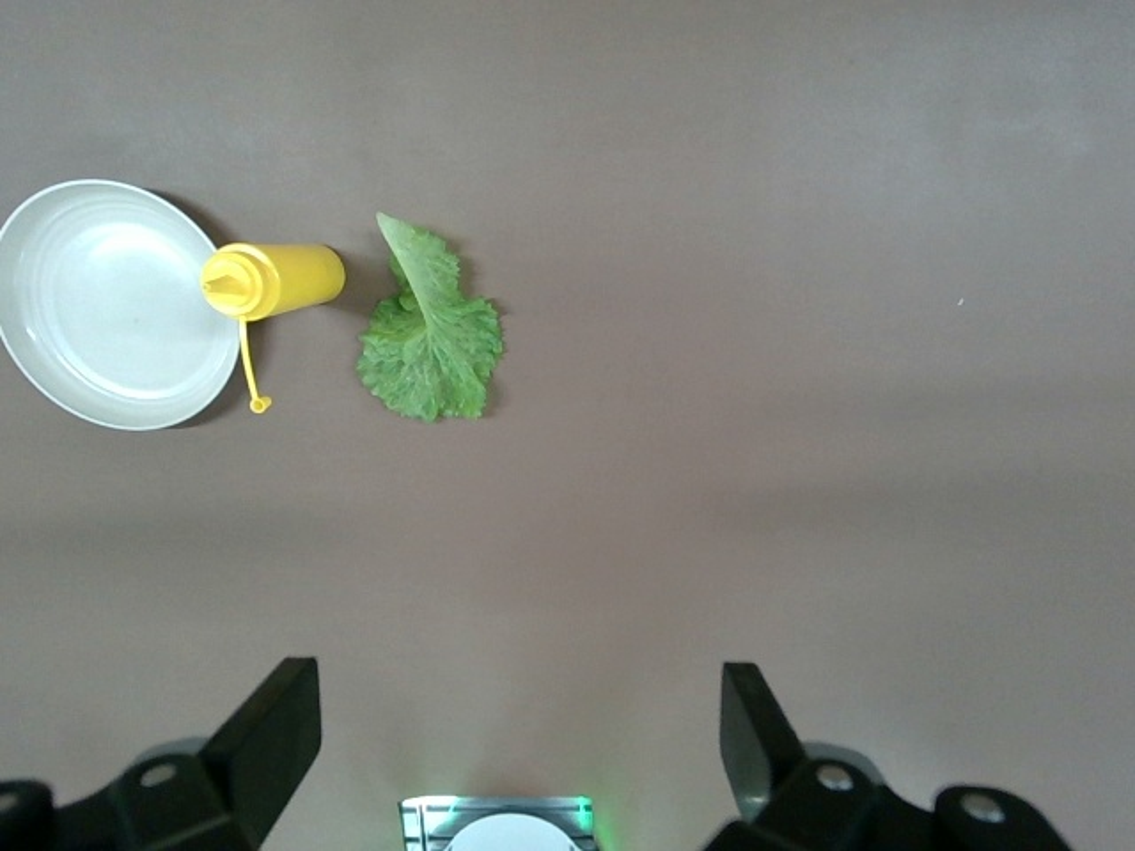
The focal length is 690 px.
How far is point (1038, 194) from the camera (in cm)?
53.6
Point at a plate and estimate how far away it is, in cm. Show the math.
Location: (112, 328)
Endpoints: (118, 183), (118, 428)
Apparent size = 428 − 183 = 245 px
True size ≈ 19.8 cm
Depth = focal length × true size ÷ apparent size = 690 × 19.8 ÷ 245 = 55.8 cm
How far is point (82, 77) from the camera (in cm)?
52.0
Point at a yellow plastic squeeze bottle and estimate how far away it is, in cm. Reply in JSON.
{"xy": [250, 282], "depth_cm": 41.1}
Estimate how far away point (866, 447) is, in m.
0.593
